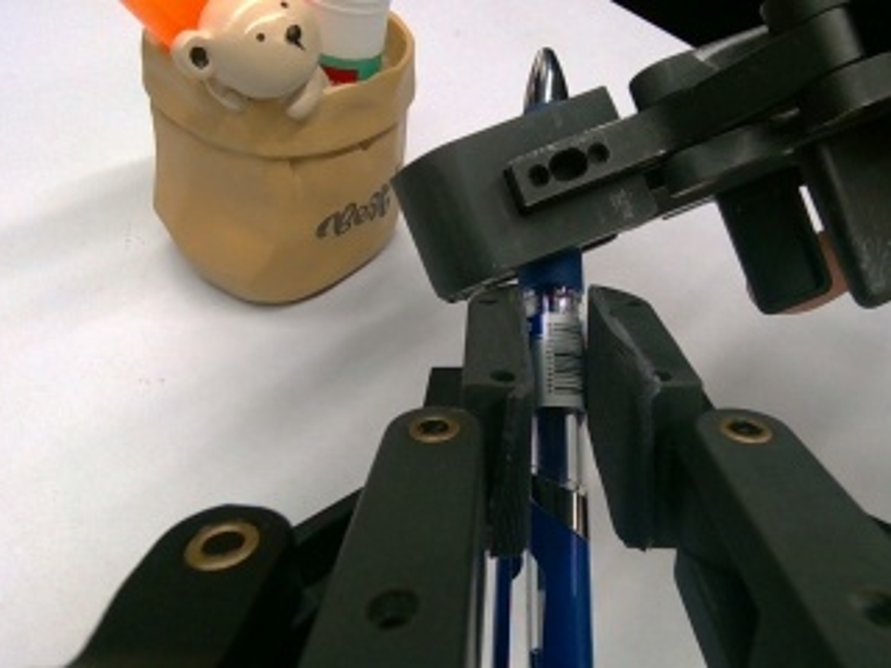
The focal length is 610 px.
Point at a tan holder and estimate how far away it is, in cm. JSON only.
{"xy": [277, 201], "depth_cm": 17.5}
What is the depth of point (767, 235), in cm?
13.2
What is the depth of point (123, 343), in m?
0.187
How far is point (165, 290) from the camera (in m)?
0.203
